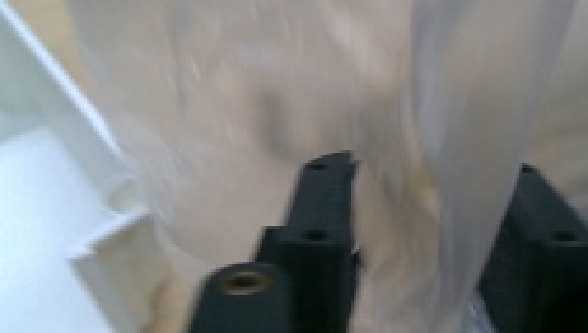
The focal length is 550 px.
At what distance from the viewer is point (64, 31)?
0.385m

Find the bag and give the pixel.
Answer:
(258, 49)

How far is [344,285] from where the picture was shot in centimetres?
8.3

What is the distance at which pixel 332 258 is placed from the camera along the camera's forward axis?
8.0 centimetres

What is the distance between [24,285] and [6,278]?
1.0cm

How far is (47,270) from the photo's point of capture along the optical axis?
0.878ft

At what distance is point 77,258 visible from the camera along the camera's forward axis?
0.574 feet

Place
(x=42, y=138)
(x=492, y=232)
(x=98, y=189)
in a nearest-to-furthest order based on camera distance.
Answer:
(x=492, y=232), (x=98, y=189), (x=42, y=138)

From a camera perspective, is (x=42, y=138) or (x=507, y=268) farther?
(x=42, y=138)

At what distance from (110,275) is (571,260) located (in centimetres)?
15.0

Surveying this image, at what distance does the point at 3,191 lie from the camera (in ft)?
0.990

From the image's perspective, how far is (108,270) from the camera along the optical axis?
185 millimetres

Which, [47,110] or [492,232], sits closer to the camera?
[492,232]

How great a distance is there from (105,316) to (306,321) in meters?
0.129

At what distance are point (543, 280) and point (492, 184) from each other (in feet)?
0.094

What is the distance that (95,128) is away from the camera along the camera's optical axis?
21.6cm

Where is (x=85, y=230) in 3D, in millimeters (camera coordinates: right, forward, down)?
(-99, 281, 31)

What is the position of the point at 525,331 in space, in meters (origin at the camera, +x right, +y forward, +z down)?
(0.034, 0.077, 0.025)
